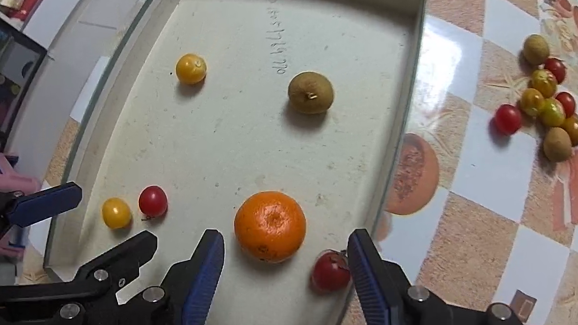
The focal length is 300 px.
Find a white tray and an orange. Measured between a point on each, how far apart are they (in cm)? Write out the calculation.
White tray: at (263, 19), depth ≈ 21.5 cm
Orange: at (268, 223), depth ≈ 15.2 cm
Gap in the image plane ≈ 14.5 cm
Depth gap = 21.5 - 15.2 = 6.3 cm
Distance = sqrt(gap in the image plane^2 + depth gap^2) = sqrt(14.5^2 + 6.3^2) = 15.8 cm
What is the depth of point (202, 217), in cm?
19.0
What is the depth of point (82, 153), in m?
0.191
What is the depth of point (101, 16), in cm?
107.0
